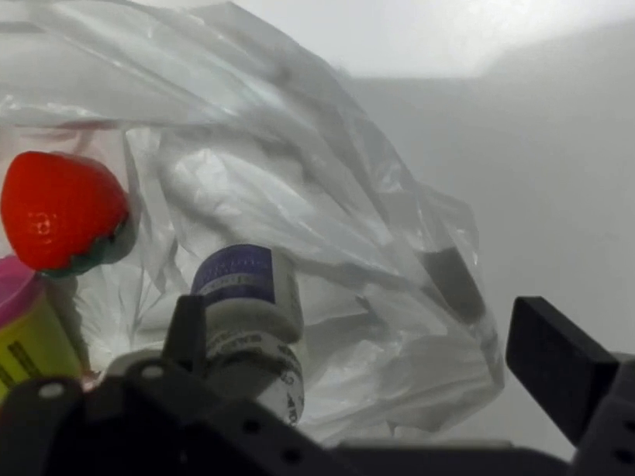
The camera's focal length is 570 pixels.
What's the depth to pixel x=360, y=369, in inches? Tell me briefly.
Pixel x=360, y=369 is at a depth of 9.3 in.

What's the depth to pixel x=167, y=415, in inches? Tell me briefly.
Pixel x=167, y=415 is at a depth of 3.9 in.

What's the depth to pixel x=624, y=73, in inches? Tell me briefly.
Pixel x=624, y=73 is at a depth of 9.4 in.

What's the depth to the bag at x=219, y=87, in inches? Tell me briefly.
The bag at x=219, y=87 is at a depth of 6.7 in.

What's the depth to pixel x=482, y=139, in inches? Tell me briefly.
Pixel x=482, y=139 is at a depth of 9.5 in.

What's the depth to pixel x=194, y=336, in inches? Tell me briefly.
Pixel x=194, y=336 is at a depth of 5.1 in.

